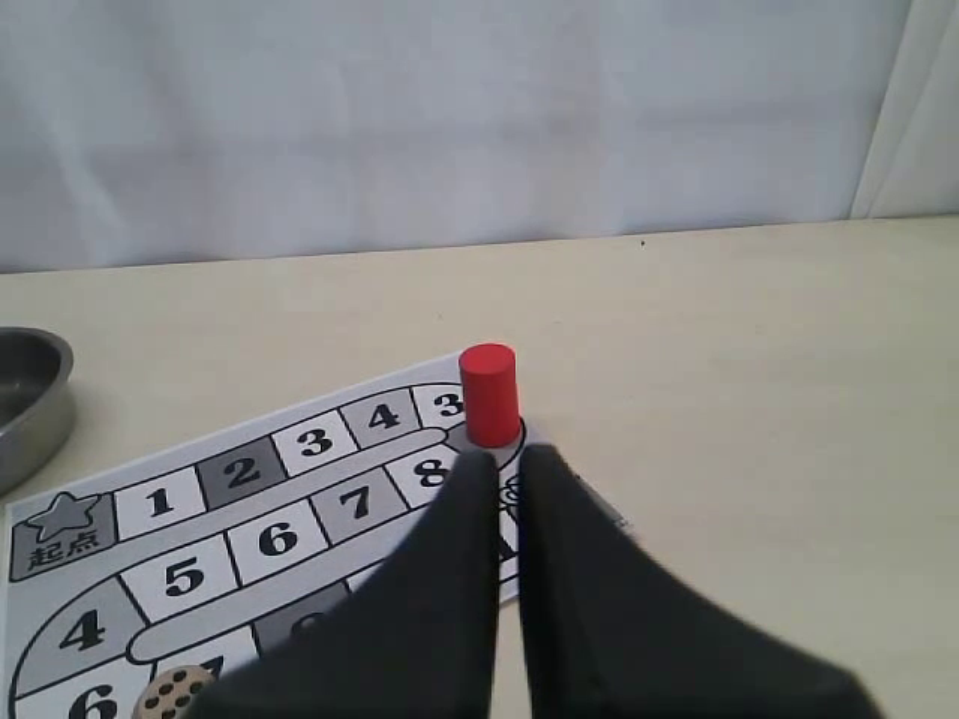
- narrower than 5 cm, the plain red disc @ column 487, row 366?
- Yes.
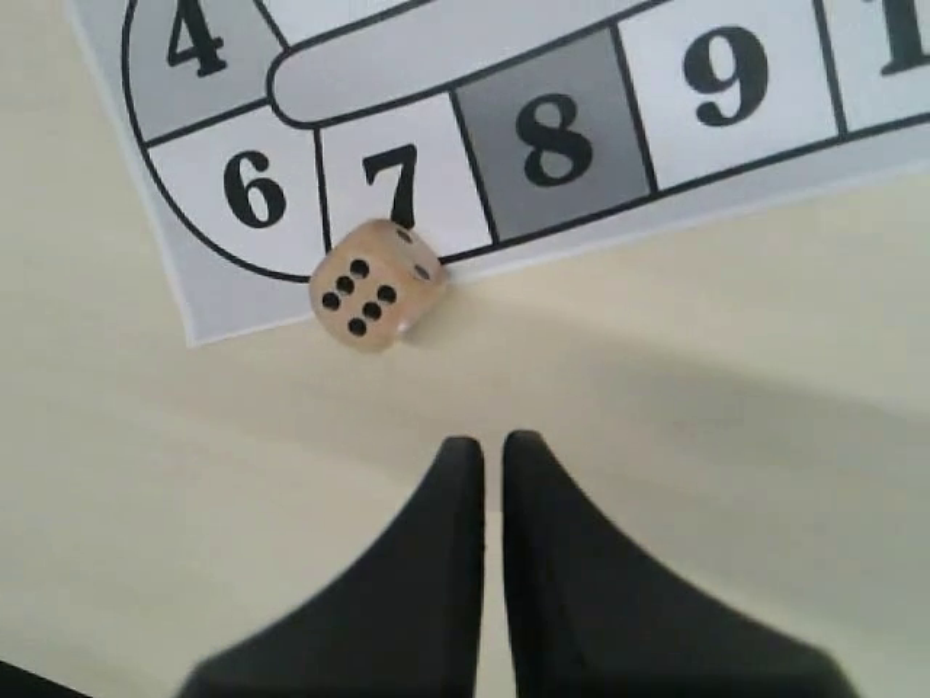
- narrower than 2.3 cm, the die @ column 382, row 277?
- No.
